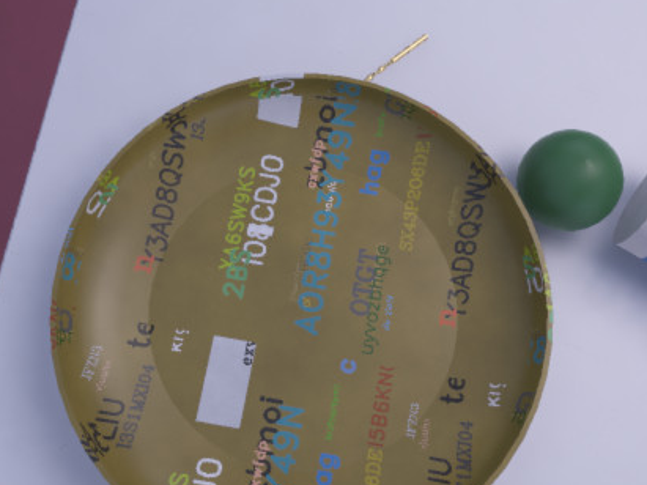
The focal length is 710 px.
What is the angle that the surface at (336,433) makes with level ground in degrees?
0

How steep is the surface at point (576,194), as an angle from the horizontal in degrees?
37

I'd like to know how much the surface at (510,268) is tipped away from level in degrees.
37

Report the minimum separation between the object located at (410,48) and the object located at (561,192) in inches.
4

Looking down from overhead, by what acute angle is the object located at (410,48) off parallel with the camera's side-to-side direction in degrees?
39

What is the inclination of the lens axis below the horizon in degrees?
75

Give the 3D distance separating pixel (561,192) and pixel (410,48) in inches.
5

